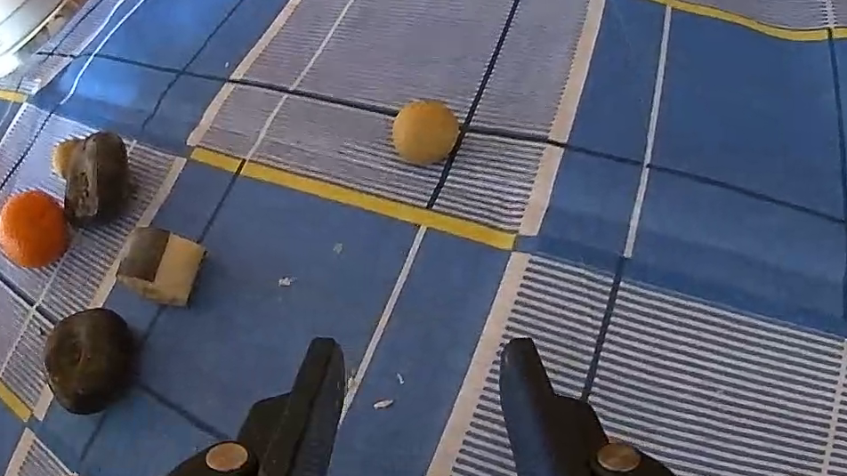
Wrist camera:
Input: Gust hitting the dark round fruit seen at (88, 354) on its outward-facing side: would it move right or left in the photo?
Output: right
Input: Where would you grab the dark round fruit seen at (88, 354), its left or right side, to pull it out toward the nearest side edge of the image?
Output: left
